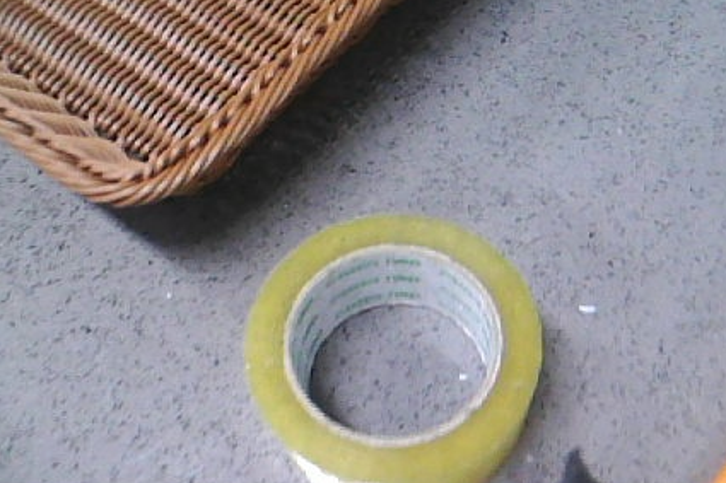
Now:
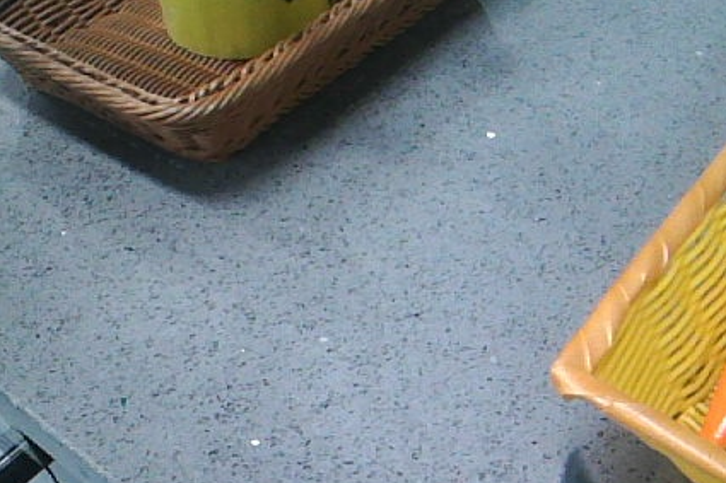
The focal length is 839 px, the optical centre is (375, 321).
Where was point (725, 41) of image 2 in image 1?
out of view
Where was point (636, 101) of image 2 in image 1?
[721, 115]
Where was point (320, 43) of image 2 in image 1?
[316, 68]
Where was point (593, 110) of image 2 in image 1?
[665, 127]
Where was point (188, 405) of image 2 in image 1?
out of view
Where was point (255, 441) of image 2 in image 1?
out of view
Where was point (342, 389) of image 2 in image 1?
out of view
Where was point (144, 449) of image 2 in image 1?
out of view
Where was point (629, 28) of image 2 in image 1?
out of view
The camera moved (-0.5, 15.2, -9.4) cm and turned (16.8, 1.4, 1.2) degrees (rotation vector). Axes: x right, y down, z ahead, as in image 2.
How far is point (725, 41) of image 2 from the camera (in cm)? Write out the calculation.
In image 1: out of view, so can't triangulate
Depth by eye ≈ 54.8 cm
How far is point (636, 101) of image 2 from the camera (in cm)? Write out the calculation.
In image 1: (721, 115)
Lens distortion: small
With the camera's turn undone = (721, 115) rotated by (-16.8, -1.4, -1.2) degrees = (686, 359)
Parallax in y = 359 − 101 = 258 px
Pixels from centre = 359 − 321 = 38 px
Depth = (focal length × move down − pixels from centre × move ahead) / parallax = (839 × 15.2 − 38 × (-9.4)) / 258 = (12752.8 − (-357.2)) / 258 = 13110 / 258 = 50.8 cm
